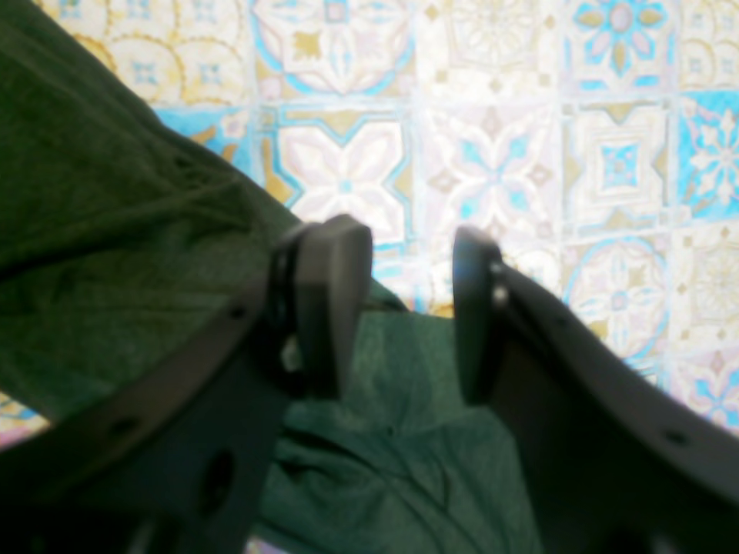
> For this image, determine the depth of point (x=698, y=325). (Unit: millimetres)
Close to 288 millimetres.
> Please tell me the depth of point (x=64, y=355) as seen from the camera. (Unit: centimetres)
The depth is 19.2 centimetres.
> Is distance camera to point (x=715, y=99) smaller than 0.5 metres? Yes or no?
yes
